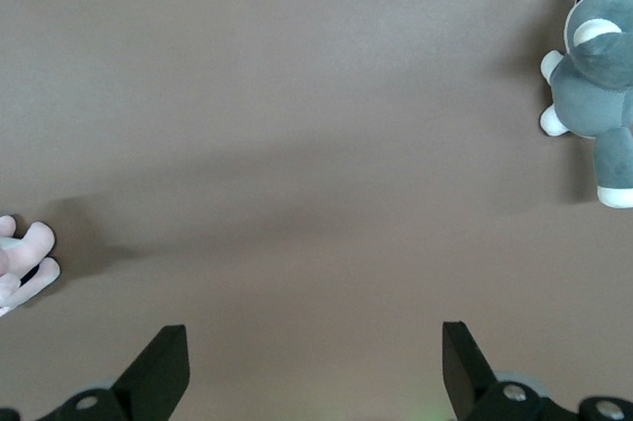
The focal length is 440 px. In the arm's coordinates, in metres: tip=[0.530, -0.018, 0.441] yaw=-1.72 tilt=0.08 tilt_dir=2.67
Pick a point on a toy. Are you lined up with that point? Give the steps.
Toy: pixel (629, 22)
Where the gripper would land: (341, 153)
Offset right in the image ≈ 0.284 m
Offset up in the image ≈ 0.151 m
Image right, in the arm's axes = (cos(yaw), sin(yaw)) = (cos(-1.72), sin(-1.72)) = (-0.149, -0.989)
Image up, in the arm's axes = (-sin(yaw), cos(yaw)) = (0.989, -0.149)
Move = offset right · image right + offset up · image up = 0.284 · (-0.149, -0.989) + 0.151 · (0.989, -0.149) = (0.107, -0.303) m
Goal = tip + move = (0.530, -0.018) + (0.107, -0.303) = (0.637, -0.321) m
Length of the move = √(0.107² + (-0.303)²) = 0.321 m
Lined up (within 0.02 m)? 0.321 ≥ 0.02, so no
